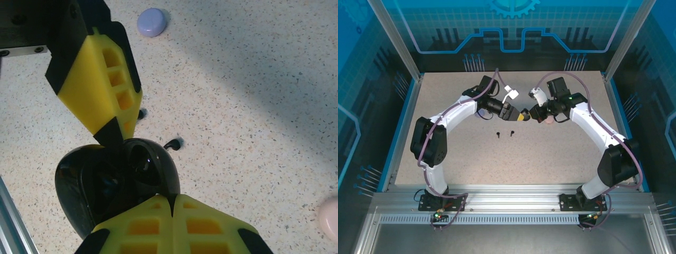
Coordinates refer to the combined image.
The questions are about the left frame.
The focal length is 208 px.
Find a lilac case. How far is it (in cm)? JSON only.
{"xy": [152, 22], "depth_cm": 33.2}
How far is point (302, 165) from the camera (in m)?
0.245
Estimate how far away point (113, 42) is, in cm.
10.9
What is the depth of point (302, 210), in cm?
23.5
